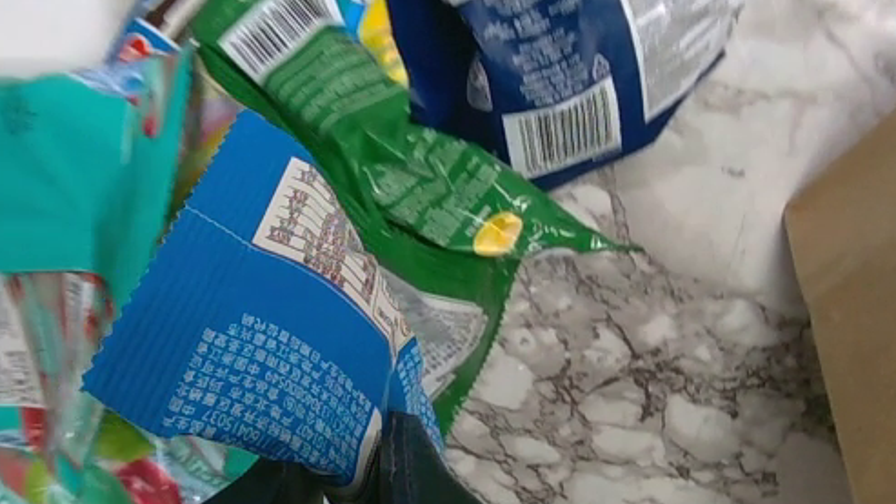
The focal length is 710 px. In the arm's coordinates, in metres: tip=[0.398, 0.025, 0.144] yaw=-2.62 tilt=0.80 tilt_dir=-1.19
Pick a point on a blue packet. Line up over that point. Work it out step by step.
Blue packet: at (255, 350)
Spot straight below the gripper: (353, 429)
Error right in the image ≈ -0.018 m
Error up in the image ≈ 0.021 m
Image right, in the arm's axes = (cos(yaw), sin(yaw)) = (cos(-2.62), sin(-2.62)) = (-0.867, -0.498)
Image up, in the arm's axes = (-sin(yaw), cos(yaw)) = (0.498, -0.867)
Move = error right × image right + error up × image up = -0.018 × (-0.867, -0.498) + 0.021 × (0.498, -0.867) = (0.026, -0.009) m
New position = tip + move = (0.398, 0.025) + (0.026, -0.009) = (0.424, 0.016) m
Length of the move = √(0.026² + (-0.009)²) = 0.028 m
Lined up before moving (within 0.02 m)? 0.028 ≥ 0.02, so no
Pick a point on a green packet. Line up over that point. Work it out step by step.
Green packet: at (382, 150)
Spot straight below the gripper: (353, 429)
Error right in the image ≈ 0.014 m
Error up in the image ≈ 0.067 m
Image right, in the arm's axes = (cos(yaw), sin(yaw)) = (cos(-2.62), sin(-2.62)) = (-0.867, -0.498)
Image up, in the arm's axes = (-sin(yaw), cos(yaw)) = (0.498, -0.867)
Move = error right × image right + error up × image up = 0.014 × (-0.867, -0.498) + 0.067 × (0.498, -0.867) = (0.021, -0.065) m
New position = tip + move = (0.398, 0.025) + (0.021, -0.065) = (0.419, -0.040) m
Length of the move = √(0.021² + (-0.065)²) = 0.068 m
Lined up before moving (within 0.02 m)? 0.068 ≥ 0.02, so no
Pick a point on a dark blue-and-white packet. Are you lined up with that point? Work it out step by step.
Dark blue-and-white packet: at (582, 22)
Spot straight below the gripper: (353, 429)
Error right in the image ≈ 0.082 m
Error up in the image ≈ 0.112 m
Image right, in the arm's axes = (cos(yaw), sin(yaw)) = (cos(-2.62), sin(-2.62)) = (-0.867, -0.498)
Image up, in the arm's axes = (-sin(yaw), cos(yaw)) = (0.498, -0.867)
Move = error right × image right + error up × image up = 0.082 × (-0.867, -0.498) + 0.112 × (0.498, -0.867) = (-0.015, -0.138) m
New position = tip + move = (0.398, 0.025) + (-0.015, -0.138) = (0.383, -0.113) m
Length of the move = √((-0.015)² + (-0.138)²) = 0.139 m
Lined up (within 0.02 m)? 0.139 ≥ 0.02, so no
